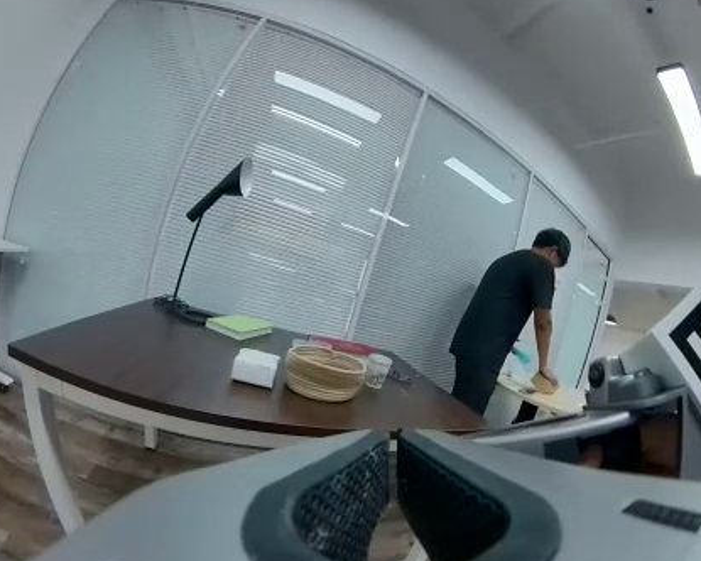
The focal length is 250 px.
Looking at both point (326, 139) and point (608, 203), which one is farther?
point (608, 203)

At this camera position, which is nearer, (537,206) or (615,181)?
(537,206)

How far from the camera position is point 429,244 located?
1.510 m

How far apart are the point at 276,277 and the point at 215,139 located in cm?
76.0

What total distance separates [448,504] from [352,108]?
5.395 feet

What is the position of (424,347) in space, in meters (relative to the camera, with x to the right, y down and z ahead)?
(0.469, 0.425, 1.536)

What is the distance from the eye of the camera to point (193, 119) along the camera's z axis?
3.669 ft

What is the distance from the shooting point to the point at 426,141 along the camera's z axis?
147.3 centimetres

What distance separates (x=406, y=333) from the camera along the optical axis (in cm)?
149.2

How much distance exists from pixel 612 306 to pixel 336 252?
3968mm

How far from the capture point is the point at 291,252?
129.3 centimetres

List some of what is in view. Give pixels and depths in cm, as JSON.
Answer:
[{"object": "white holder", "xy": [257, 370], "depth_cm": 55.1}]

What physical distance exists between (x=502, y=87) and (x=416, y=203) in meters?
1.449

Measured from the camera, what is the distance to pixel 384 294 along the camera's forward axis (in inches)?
56.83

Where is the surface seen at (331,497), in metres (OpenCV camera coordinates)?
(-0.008, 0.063, 0.060)

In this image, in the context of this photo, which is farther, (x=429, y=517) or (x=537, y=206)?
(x=537, y=206)

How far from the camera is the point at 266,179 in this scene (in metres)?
1.242

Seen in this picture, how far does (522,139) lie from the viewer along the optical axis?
1.726m
